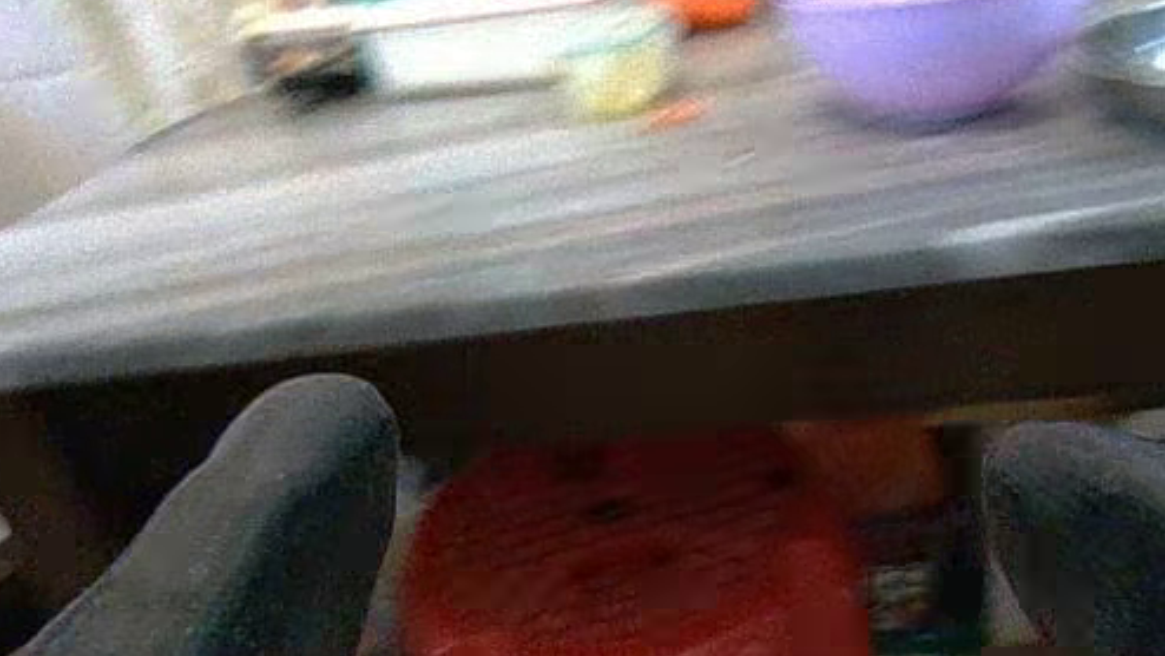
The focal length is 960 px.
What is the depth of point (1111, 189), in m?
0.34
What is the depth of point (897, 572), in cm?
99.3
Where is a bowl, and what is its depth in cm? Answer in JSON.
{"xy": [942, 27], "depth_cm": 38.3}
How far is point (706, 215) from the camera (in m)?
0.38
